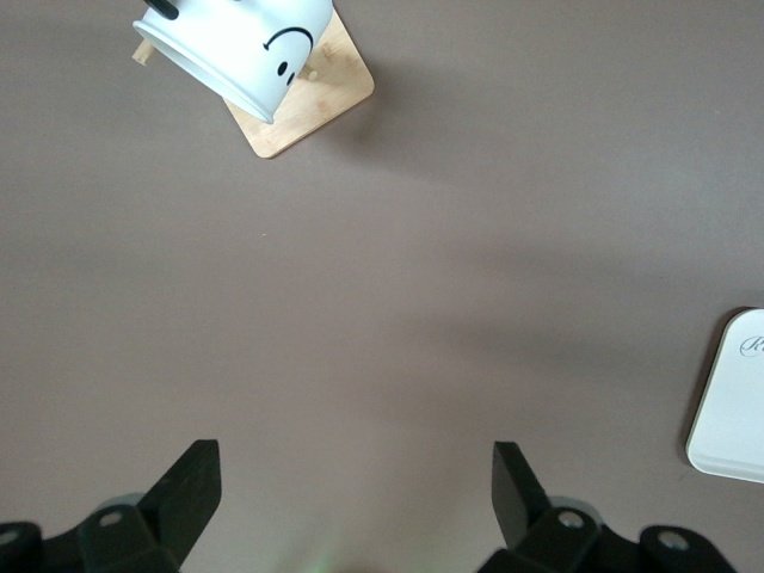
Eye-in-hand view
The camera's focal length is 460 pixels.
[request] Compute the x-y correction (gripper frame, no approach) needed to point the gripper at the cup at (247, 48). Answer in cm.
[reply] left by 6.8; up by 19.1
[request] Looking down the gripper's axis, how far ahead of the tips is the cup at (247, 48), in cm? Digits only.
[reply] 11.3
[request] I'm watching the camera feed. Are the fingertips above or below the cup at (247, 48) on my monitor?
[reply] below
